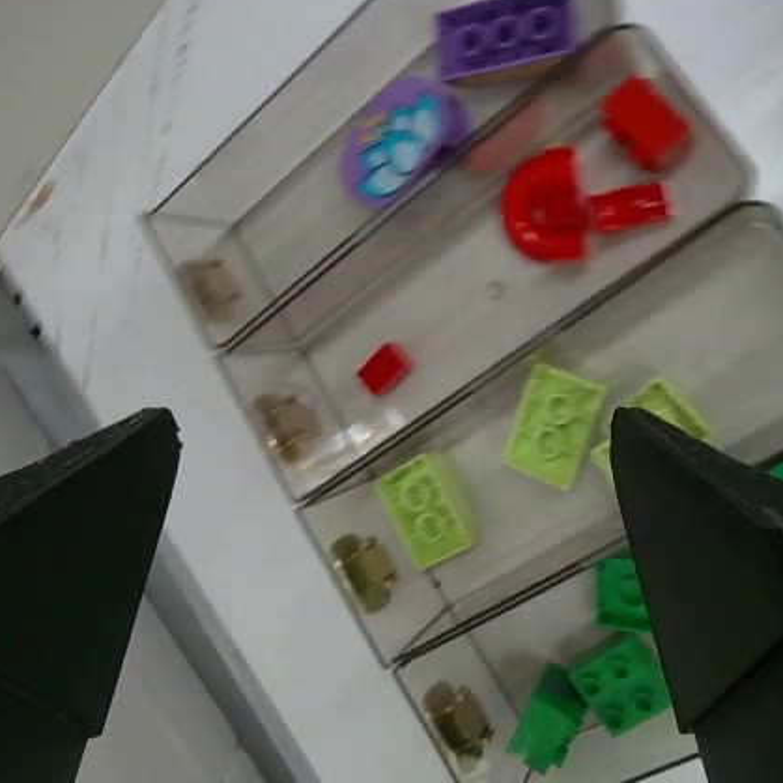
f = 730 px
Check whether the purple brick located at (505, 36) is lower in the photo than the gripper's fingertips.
Nope.
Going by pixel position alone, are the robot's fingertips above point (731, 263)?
Nope.
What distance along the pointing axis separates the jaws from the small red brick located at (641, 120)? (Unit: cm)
16.3 cm or so.
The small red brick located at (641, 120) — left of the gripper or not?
nope
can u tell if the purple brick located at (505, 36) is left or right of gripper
Easy: right.
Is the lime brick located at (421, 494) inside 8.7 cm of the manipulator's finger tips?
nope
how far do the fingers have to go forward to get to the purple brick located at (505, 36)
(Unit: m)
0.225 m or so.
